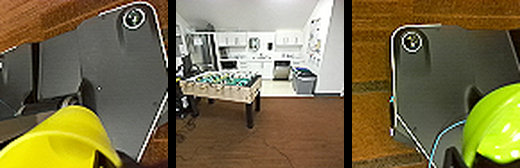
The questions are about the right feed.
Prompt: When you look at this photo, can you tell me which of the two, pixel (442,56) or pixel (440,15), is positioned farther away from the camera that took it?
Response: Pixel (440,15)

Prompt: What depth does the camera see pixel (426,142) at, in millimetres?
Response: 400 millimetres

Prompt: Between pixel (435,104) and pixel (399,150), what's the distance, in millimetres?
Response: 386 millimetres

